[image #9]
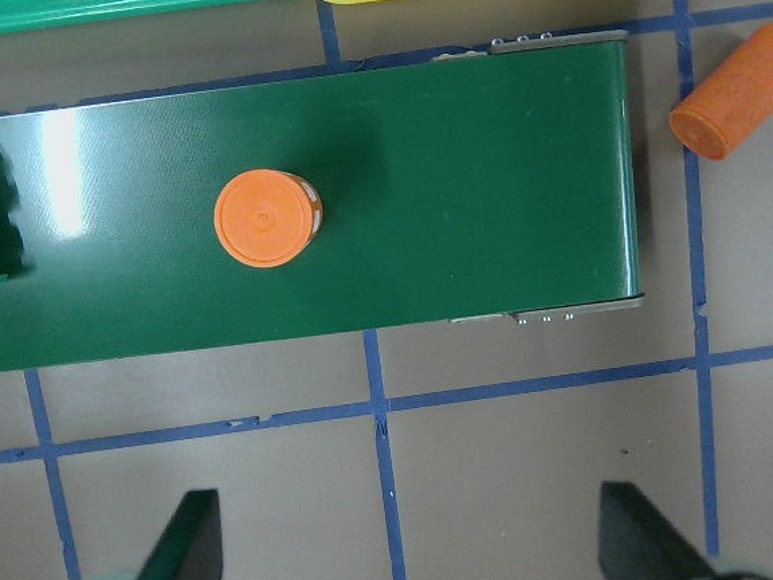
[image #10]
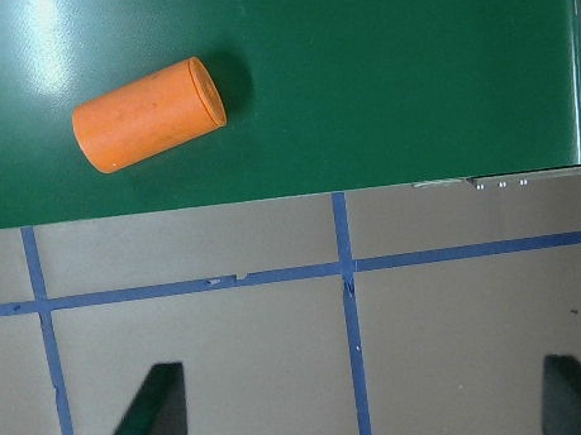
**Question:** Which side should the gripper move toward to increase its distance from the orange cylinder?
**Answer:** right

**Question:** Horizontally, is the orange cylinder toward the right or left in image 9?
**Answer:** left

